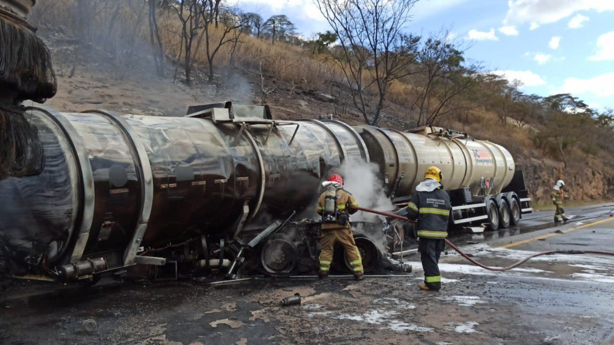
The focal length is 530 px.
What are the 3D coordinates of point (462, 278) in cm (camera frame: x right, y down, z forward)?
(241, 165, 834)

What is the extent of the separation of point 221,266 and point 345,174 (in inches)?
132

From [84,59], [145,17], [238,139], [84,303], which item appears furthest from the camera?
[145,17]

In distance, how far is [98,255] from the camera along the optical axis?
6.39 m

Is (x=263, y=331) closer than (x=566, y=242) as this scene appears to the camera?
Yes

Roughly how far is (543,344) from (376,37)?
1720 centimetres

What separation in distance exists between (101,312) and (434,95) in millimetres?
29853

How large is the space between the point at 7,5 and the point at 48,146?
3712mm

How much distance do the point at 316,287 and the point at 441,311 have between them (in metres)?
1.89

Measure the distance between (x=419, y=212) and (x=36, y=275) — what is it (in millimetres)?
5179

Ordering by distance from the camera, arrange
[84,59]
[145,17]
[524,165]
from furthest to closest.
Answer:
[524,165] → [145,17] → [84,59]

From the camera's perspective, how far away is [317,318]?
231 inches

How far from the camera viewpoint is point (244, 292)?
7075mm

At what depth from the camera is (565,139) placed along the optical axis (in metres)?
41.1

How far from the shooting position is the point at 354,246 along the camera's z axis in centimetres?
814

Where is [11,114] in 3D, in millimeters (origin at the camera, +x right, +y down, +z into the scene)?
(-1454, -287, 2564)

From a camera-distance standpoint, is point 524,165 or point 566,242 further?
point 524,165

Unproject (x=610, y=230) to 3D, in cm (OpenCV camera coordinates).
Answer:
(868, 168, 1562)

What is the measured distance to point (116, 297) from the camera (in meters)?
6.60

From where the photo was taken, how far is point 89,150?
6057 mm

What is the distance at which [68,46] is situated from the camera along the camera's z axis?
60.9 ft

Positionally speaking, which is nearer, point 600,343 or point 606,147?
point 600,343

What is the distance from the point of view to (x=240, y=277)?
26.2 feet
